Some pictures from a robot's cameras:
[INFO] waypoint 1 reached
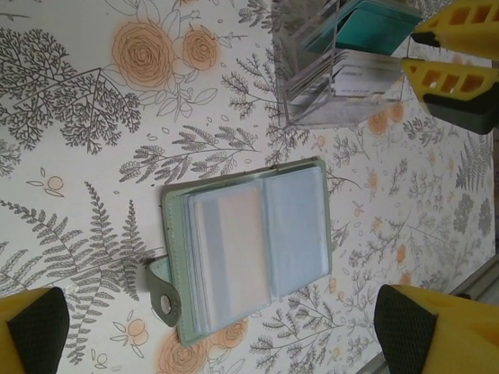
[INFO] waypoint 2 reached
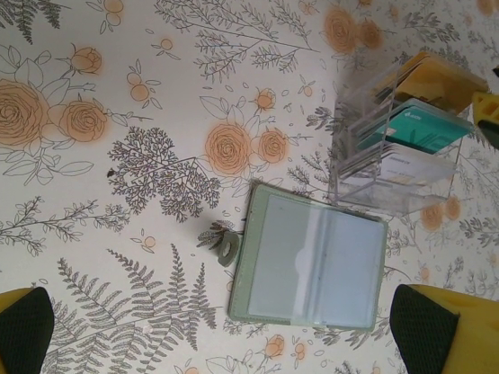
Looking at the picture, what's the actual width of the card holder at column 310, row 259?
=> approx. 103 mm
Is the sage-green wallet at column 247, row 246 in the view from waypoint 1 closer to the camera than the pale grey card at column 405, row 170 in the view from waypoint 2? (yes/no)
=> yes
